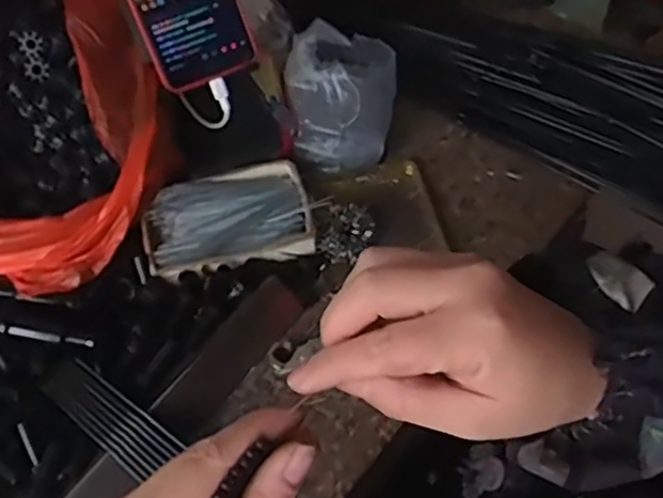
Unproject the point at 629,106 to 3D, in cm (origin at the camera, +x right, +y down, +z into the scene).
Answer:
(25.4, -12.2, 60.7)

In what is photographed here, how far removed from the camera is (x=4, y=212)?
53.5cm

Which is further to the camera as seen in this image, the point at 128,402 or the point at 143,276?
the point at 143,276

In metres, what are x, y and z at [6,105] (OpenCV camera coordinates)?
(-0.241, -0.107, 0.541)

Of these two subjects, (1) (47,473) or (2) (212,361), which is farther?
(2) (212,361)

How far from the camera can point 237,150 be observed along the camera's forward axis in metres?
0.593

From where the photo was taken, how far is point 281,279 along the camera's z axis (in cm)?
55.1

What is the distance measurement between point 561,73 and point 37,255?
17.87 inches

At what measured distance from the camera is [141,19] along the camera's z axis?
0.527 meters

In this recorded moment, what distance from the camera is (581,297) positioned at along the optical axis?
0.984 feet

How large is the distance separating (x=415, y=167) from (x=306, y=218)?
0.118m

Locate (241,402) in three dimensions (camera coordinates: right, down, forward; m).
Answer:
(-0.064, 0.109, 0.514)

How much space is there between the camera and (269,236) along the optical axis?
0.554 meters

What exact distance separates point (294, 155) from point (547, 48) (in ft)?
0.813

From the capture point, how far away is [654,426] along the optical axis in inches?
10.51

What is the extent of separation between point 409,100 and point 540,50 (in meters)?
0.125

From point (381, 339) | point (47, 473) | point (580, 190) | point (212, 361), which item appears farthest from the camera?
point (580, 190)

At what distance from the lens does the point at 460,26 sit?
684mm

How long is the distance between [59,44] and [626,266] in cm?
44.2

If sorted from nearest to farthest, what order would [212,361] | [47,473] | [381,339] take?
[381,339] → [47,473] → [212,361]

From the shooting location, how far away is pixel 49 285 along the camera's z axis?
1.697 feet

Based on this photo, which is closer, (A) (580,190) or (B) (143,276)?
(B) (143,276)

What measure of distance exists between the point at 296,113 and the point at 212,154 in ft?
0.250
